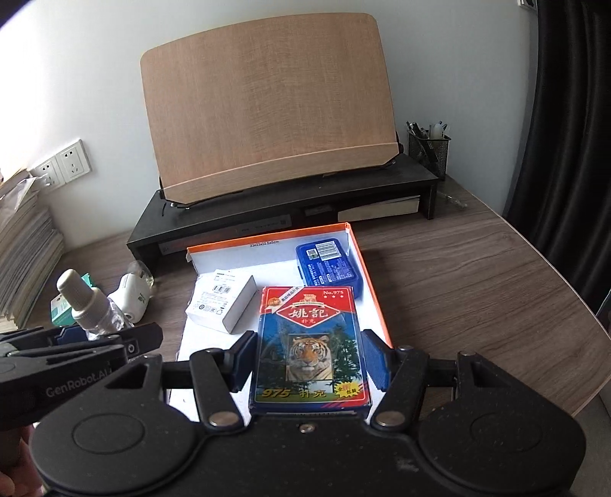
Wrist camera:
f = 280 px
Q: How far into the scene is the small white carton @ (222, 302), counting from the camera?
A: 32 cm.
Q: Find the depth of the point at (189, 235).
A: 44 cm.
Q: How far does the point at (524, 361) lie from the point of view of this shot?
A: 23 cm.
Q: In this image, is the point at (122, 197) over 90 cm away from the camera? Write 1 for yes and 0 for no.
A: 0
